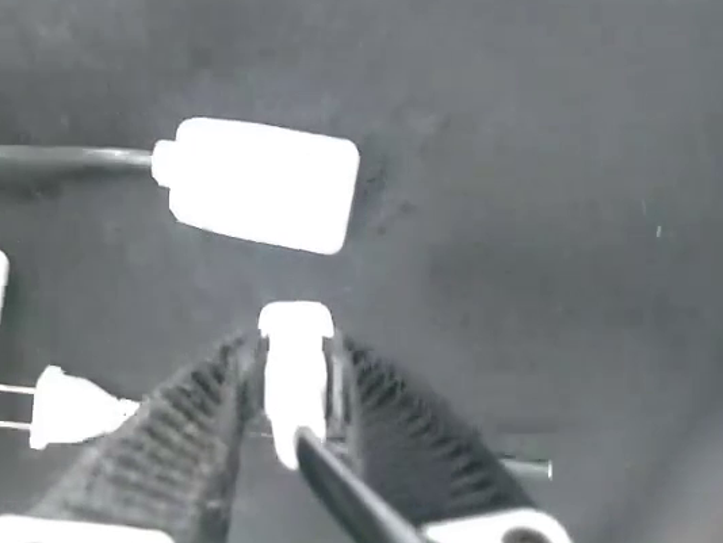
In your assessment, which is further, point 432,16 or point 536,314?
point 536,314

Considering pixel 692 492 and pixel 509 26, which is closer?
pixel 509 26

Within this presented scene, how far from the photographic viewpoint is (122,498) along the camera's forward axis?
83mm

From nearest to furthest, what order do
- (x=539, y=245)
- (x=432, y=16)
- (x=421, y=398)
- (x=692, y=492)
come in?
(x=421, y=398) < (x=432, y=16) < (x=539, y=245) < (x=692, y=492)

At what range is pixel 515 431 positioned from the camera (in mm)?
216

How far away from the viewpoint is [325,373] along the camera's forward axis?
4.74 inches

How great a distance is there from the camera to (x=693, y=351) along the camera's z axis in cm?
21.0

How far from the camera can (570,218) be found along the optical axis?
0.636 feet

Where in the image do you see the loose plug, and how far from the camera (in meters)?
(65, 409), 0.201 meters

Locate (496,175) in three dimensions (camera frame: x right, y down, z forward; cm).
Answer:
(4.1, -2.9, 18.9)

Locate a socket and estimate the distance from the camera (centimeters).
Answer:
(264, 186), 17.1 centimeters

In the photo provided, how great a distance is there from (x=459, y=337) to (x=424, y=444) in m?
0.112

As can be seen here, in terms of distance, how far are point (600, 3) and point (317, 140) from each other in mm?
89

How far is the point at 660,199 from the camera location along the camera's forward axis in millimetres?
194

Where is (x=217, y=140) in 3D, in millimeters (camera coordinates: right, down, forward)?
(-40, -37, 170)

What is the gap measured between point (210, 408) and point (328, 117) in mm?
106

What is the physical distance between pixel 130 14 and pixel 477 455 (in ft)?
0.494

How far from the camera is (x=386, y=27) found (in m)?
0.174

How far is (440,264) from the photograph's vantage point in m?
0.196
